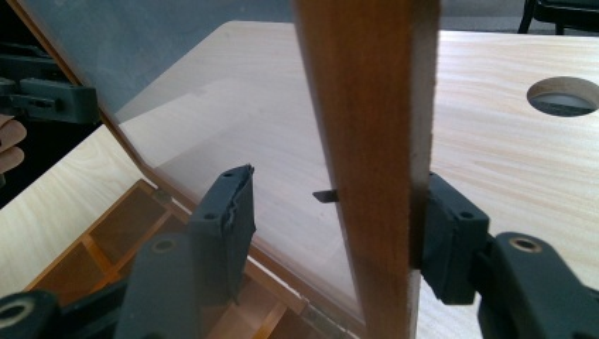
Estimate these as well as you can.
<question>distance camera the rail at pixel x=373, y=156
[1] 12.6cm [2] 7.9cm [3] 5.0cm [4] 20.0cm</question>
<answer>[3] 5.0cm</answer>
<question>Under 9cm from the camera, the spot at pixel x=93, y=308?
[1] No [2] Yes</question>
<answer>[2] Yes</answer>
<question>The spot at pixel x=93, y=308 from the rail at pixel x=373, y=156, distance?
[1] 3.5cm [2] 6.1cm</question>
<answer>[2] 6.1cm</answer>
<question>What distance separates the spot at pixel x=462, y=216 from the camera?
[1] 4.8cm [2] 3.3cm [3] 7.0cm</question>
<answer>[3] 7.0cm</answer>
